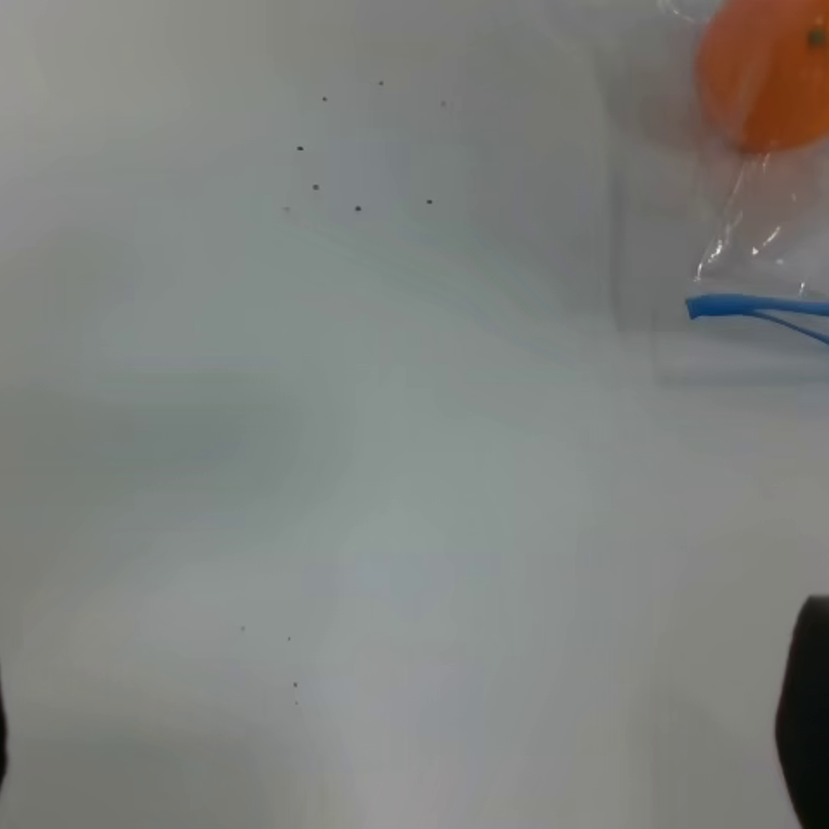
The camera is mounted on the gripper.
Measured against the claw, the orange lies right.
Only counting the approach direction, the orange is forward of the fingertip plane by 39.8 centimetres.
Viewed through the wrist-mounted camera, the orange is displaced vertically from the gripper's boresight by 3.7 centimetres up.
